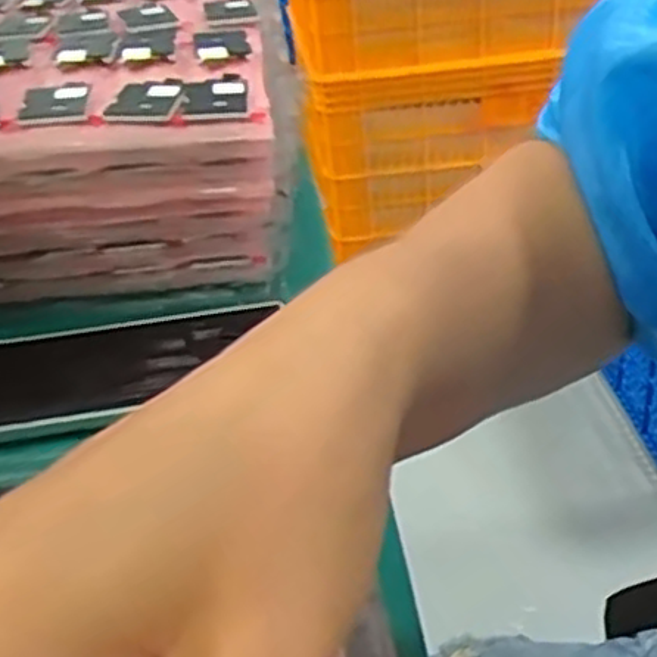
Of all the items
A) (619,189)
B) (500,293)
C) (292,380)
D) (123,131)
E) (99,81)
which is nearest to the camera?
(292,380)

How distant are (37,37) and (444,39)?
0.853 meters

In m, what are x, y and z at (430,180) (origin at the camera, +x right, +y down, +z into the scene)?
(0.169, -0.241, 1.454)

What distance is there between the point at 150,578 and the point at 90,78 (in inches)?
17.89

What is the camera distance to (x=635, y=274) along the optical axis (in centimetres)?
28.2

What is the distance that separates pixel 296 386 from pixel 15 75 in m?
0.448

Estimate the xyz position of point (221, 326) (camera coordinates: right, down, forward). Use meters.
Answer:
(-0.058, -0.001, 0.497)

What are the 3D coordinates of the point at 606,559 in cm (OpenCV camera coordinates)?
(41.8, 34.7, 128.8)

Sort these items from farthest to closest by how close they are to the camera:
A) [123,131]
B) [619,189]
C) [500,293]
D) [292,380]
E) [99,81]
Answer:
[99,81]
[123,131]
[619,189]
[500,293]
[292,380]

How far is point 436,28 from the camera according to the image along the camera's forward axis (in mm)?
1333

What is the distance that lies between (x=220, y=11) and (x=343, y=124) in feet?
2.431

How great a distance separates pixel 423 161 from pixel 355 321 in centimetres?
129.0

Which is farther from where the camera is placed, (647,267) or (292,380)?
(647,267)

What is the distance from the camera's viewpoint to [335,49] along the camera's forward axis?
1.331 meters

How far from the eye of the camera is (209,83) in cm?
51.9

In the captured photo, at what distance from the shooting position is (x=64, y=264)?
513 millimetres

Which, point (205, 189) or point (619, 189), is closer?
point (619, 189)

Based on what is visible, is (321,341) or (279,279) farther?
(279,279)

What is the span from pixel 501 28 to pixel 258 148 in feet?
3.179

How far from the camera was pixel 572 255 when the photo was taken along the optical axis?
274 mm

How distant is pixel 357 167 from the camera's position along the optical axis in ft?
4.593

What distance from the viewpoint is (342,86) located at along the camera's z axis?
135.2cm

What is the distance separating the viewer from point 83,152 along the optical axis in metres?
0.481
